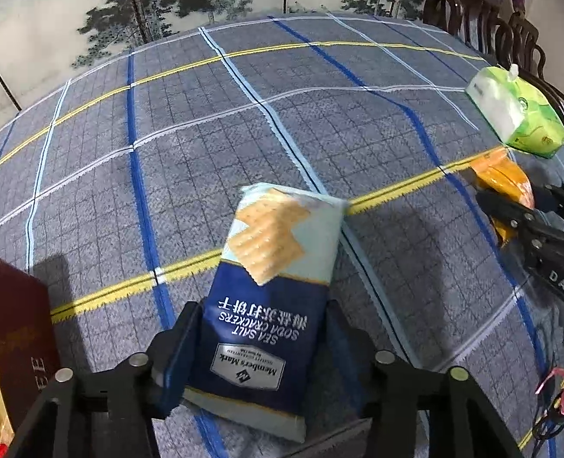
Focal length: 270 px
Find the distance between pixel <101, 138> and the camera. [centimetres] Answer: About 17.9 cm
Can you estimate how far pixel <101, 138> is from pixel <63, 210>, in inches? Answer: About 2.8 in
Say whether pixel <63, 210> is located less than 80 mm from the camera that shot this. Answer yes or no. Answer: No
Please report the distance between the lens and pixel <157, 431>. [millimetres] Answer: About 90 mm
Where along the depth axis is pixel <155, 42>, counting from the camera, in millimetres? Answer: About 276 mm
